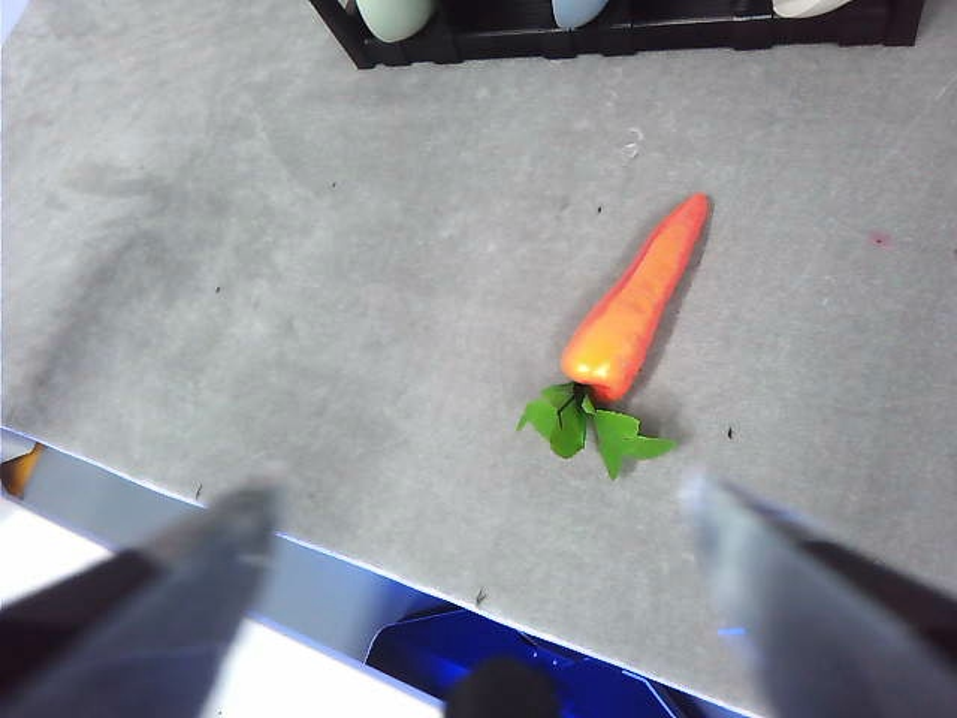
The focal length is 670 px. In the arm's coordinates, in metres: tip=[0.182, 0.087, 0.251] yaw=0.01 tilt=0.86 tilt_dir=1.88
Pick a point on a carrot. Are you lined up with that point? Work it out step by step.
Carrot: at (603, 358)
Going straight down, the gripper lands at: (638, 603)
Error right in the picture ≈ -0.004 m
Error up in the picture ≈ 0.121 m
Picture right, in the arm's axes = (cos(yaw), sin(yaw)) = (cos(0.01), sin(0.01)) = (1.000, 0.010)
Picture up, in the arm's axes = (-sin(yaw), cos(yaw)) = (-0.010, 1.000)
Move = error right × picture right + error up × picture up = -0.004 × (1.000, 0.010) + 0.121 × (-0.010, 1.000) = (-0.005, 0.121) m
Goal = tip + move = (0.182, 0.087) + (-0.005, 0.121) = (0.177, 0.208) m
Length of the move = √((-0.005)² + 0.121²) = 0.121 m
Lined up (within 0.02 m)? 0.121 ≥ 0.02, so no
